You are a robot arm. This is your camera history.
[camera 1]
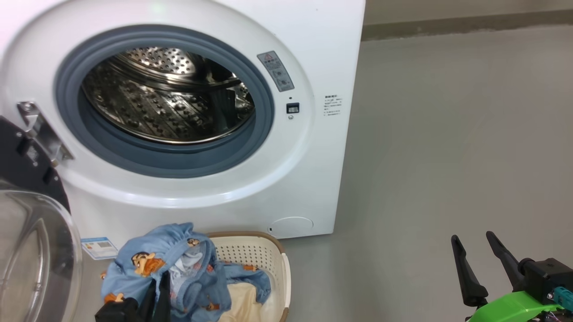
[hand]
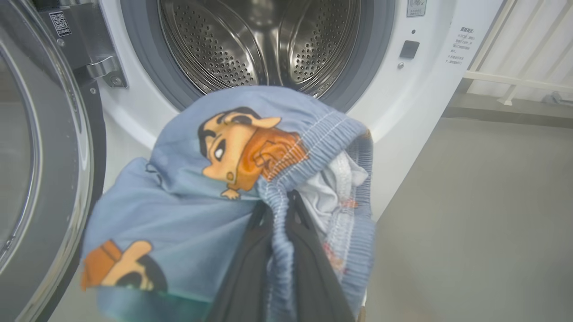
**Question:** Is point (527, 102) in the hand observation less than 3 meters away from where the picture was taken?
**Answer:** Yes.

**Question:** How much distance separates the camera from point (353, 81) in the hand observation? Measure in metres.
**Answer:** Approximately 0.31 meters.

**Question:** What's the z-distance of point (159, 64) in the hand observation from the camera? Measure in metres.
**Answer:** Approximately 0.27 meters.

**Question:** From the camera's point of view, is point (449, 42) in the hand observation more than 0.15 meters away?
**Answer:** Yes.

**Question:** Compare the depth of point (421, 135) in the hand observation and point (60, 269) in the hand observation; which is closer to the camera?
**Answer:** Point (60, 269) in the hand observation.

